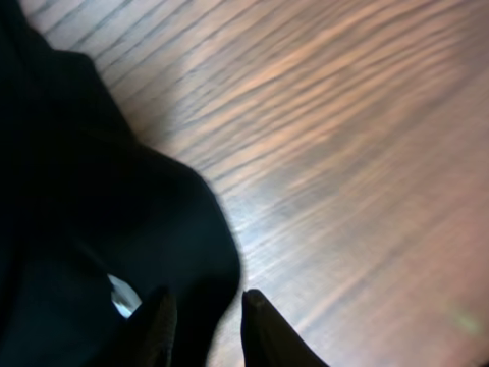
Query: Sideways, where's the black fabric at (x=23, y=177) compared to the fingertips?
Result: About 8.9 centimeters left, I think.
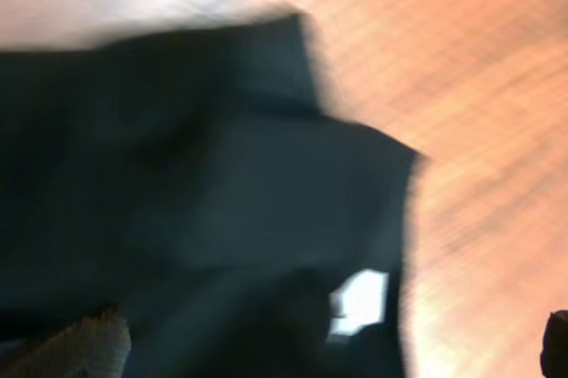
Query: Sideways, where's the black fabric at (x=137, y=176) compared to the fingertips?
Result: About 8.5 centimeters left, I think.
